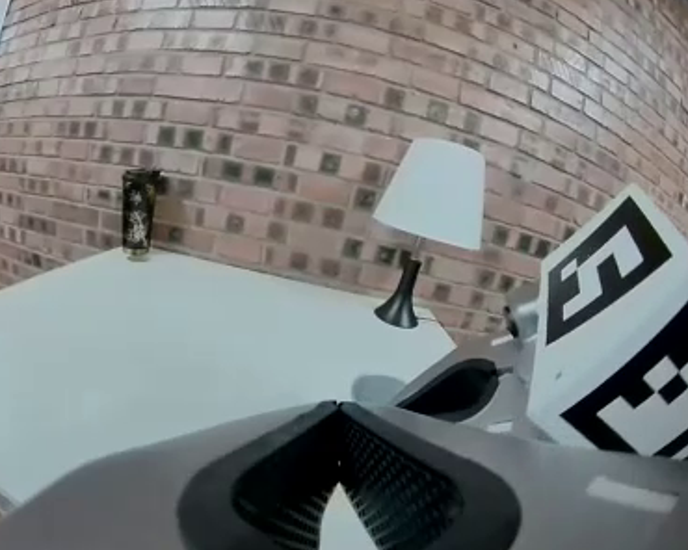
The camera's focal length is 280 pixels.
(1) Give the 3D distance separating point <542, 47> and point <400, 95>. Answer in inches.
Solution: 17.8
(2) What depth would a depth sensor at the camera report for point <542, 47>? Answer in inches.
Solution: 21.1
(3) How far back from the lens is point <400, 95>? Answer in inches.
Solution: 22.8
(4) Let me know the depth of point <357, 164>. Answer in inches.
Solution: 24.5
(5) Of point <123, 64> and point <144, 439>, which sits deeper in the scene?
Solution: point <123, 64>
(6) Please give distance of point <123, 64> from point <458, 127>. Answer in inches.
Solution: 35.0
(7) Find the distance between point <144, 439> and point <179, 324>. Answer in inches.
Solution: 8.4
